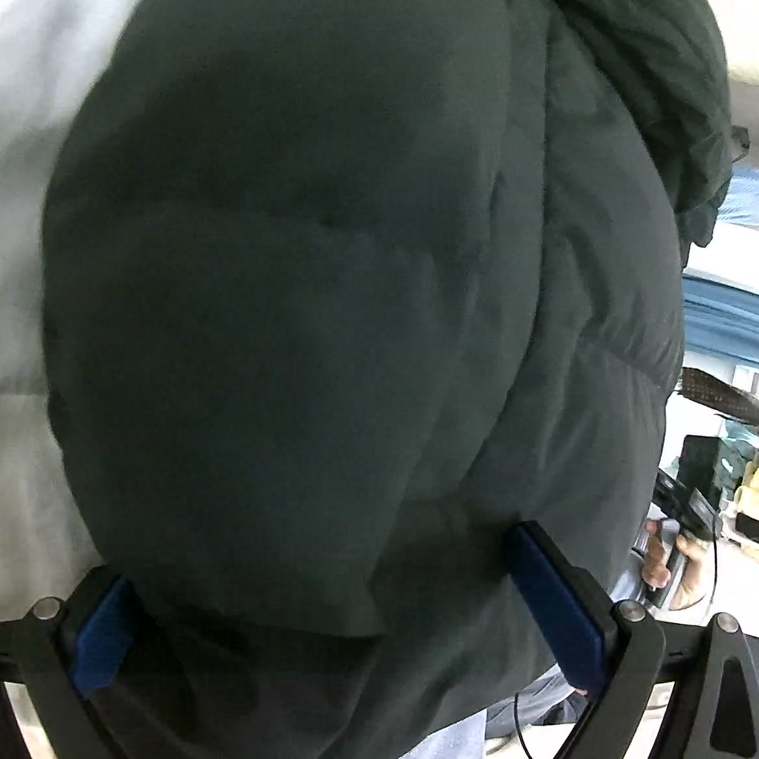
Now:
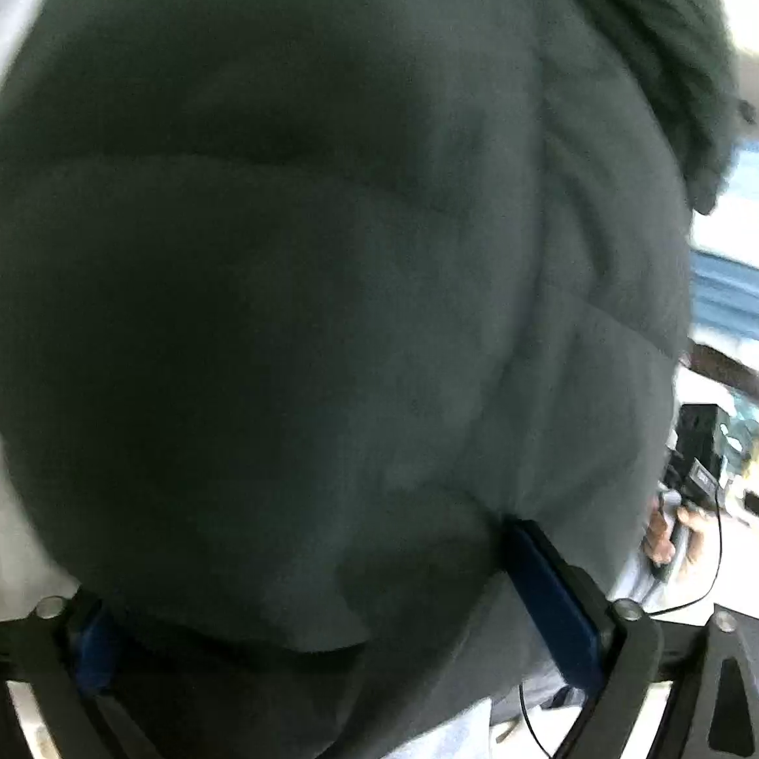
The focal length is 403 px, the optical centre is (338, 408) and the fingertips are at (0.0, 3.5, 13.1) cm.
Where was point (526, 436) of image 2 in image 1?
[530, 452]
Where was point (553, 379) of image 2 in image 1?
[555, 404]
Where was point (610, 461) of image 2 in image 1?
[607, 478]
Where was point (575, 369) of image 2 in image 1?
[574, 396]
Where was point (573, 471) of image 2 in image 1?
[573, 486]
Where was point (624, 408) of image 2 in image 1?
[618, 431]
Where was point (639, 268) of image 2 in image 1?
[632, 303]
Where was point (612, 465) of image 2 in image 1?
[609, 481]
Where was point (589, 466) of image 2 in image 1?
[588, 481]
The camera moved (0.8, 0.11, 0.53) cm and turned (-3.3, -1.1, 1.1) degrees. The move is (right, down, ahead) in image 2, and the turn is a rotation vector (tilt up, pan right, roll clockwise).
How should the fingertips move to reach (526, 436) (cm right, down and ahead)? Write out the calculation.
In image 1: (530, 452)
Lens distortion: too large to triangulate
Estimated depth ≈ 11.1 cm
Right of the camera ≈ 5.6 cm
Down from the camera ≈ 0.8 cm
Offset = (right, down, depth) − fingertips = (5.6, 0.8, 11.1) − (0.0, 3.5, 13.1) = (5.6, -2.7, -2.0) cm
Would the fingertips close on that exact spot? no
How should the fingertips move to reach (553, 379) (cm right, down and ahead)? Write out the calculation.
In image 1: (555, 404)
Lens distortion: too large to triangulate
Estimated depth ≈ 11.1 cm
Right of the camera ≈ 6.6 cm
Down from the camera ≈ -0.9 cm
Offset = (right, down, depth) − fingertips = (6.6, -0.9, 11.1) − (0.0, 3.5, 13.1) = (6.6, -4.4, -2.0) cm
Would the fingertips close on that exact spot? no
